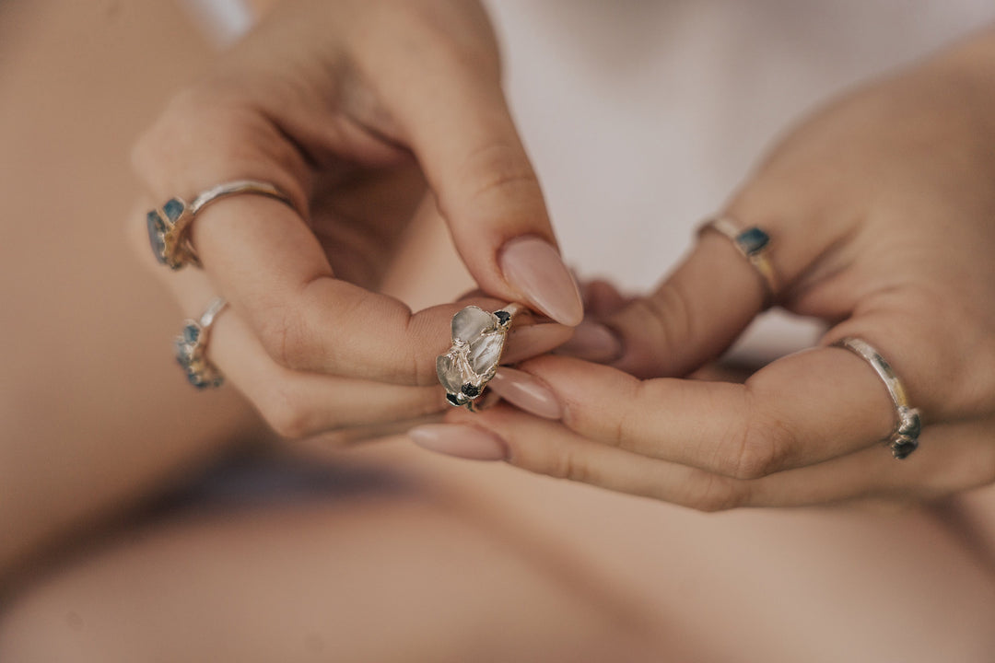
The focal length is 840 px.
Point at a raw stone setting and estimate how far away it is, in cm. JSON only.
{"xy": [473, 354], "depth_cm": 12.8}
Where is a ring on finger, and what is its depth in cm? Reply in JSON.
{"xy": [184, 215], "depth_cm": 14.5}
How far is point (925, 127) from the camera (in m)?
0.18
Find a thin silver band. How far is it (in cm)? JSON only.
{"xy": [896, 394], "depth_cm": 13.9}
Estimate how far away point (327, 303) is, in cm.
13.6
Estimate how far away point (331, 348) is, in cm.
13.7
